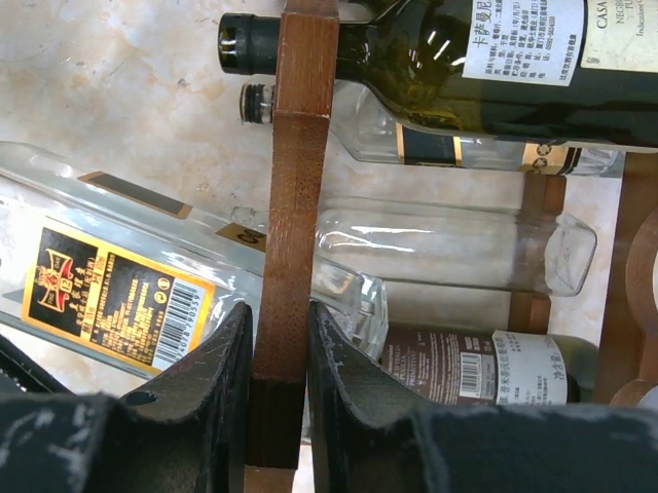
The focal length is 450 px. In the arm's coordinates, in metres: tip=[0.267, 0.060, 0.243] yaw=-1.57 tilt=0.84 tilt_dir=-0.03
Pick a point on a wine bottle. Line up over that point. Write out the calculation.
Wine bottle: at (12, 218)
Where the gripper would land: (281, 310)
Error right in the image ≈ -0.103 m
Error up in the image ≈ 0.031 m
Image right, in the arm's axes = (cos(yaw), sin(yaw)) = (cos(-1.57), sin(-1.57)) = (0.001, -1.000)
Image up, in the arm's axes = (-sin(yaw), cos(yaw)) = (1.000, 0.001)
Move = error right * image right + error up * image up = -0.103 * (0.001, -1.000) + 0.031 * (1.000, 0.001) = (0.031, 0.103) m
Target = tip + move = (0.267, 0.060) + (0.031, 0.103) = (0.298, 0.163) m
Length of the move = sqrt(0.031^2 + 0.103^2) = 0.108 m
Lined up before moving (within 0.02 m)? 0.108 >= 0.02, so no
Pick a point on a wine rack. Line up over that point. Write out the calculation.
Wine rack: at (657, 192)
Where the gripper would land: (281, 310)
Error right in the image ≈ 0.194 m
Error up in the image ≈ 0.049 m
Image right, in the arm's axes = (cos(yaw), sin(yaw)) = (cos(-1.57), sin(-1.57)) = (0.001, -1.000)
Image up, in the arm's axes = (-sin(yaw), cos(yaw)) = (1.000, 0.001)
Move = error right * image right + error up * image up = 0.194 * (0.001, -1.000) + 0.049 * (1.000, 0.001) = (0.049, -0.194) m
Target = tip + move = (0.267, 0.060) + (0.049, -0.194) = (0.316, -0.134) m
Length of the move = sqrt(0.049^2 + (-0.194)^2) = 0.200 m
Lined up before moving (within 0.02 m)? 0.200 >= 0.02, so no
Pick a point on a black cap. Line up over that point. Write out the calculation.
Black cap: at (249, 33)
Where the gripper would land: (281, 310)
Error right in the image ≈ -0.015 m
Error up in the image ≈ 0.124 m
Image right, in the arm's axes = (cos(yaw), sin(yaw)) = (cos(-1.57), sin(-1.57)) = (0.001, -1.000)
Image up, in the arm's axes = (-sin(yaw), cos(yaw)) = (1.000, 0.001)
Move = error right * image right + error up * image up = -0.015 * (0.001, -1.000) + 0.124 * (1.000, 0.001) = (0.124, 0.015) m
Target = tip + move = (0.267, 0.060) + (0.124, 0.015) = (0.391, 0.075) m
Length of the move = sqrt(0.124^2 + 0.015^2) = 0.125 m
Lined up before moving (within 0.02 m)? 0.125 >= 0.02, so no
